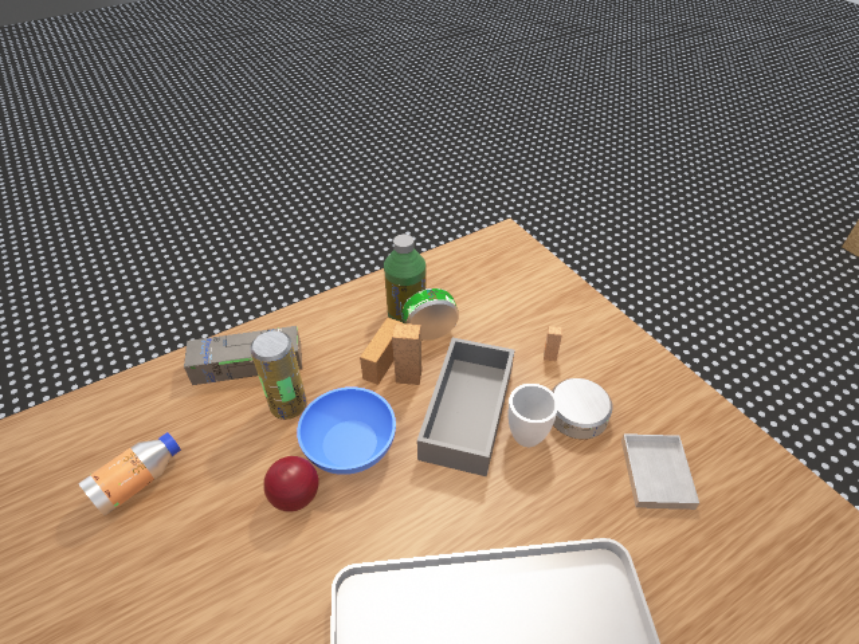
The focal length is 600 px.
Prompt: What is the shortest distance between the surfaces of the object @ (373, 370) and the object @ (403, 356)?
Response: around 1.3 cm

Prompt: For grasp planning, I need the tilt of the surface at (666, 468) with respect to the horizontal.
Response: around 0°

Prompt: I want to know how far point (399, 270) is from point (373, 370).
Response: around 15.4 cm

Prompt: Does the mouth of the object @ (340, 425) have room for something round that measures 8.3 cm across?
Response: yes

